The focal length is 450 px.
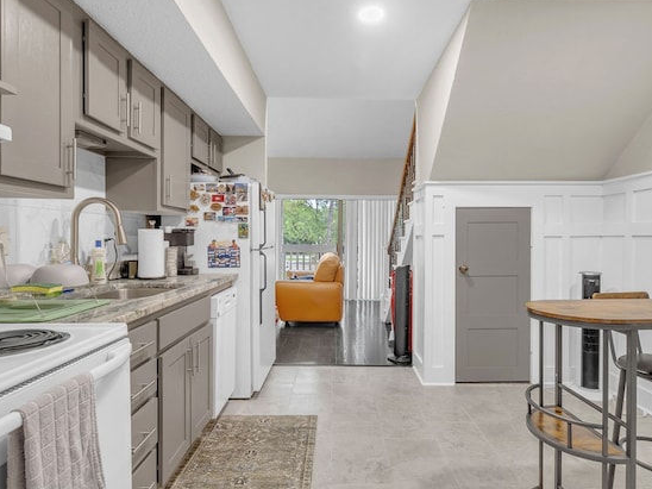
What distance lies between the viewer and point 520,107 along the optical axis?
3.16m

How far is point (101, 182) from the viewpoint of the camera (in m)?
2.79

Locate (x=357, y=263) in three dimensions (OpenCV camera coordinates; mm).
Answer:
(637, 384, 8945)

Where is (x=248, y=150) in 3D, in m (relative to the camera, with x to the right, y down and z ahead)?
(-0.74, -0.90, 4.28)

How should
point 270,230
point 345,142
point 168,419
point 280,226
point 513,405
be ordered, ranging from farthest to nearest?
point 280,226
point 345,142
point 270,230
point 513,405
point 168,419

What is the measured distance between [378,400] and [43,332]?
2584 millimetres

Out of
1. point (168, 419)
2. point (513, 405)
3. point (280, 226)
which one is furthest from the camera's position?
point (280, 226)

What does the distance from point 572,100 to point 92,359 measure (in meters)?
3.30

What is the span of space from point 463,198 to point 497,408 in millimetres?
1681

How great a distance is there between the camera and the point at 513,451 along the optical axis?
2.56 metres

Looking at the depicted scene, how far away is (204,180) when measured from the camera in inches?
137

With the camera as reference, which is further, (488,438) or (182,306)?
(488,438)

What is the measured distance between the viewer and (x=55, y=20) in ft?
5.86

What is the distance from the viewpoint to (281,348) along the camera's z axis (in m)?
4.91

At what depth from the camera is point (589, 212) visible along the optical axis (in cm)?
374

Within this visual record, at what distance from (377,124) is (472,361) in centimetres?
380

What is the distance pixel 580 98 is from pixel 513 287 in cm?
155

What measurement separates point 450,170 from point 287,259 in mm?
5835

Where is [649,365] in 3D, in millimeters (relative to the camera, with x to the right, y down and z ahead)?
(1391, 523, 1883)

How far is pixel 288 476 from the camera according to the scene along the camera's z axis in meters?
2.31

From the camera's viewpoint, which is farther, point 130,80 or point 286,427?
point 286,427

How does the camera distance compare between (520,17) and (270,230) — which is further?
(270,230)

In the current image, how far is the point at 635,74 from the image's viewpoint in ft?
9.54
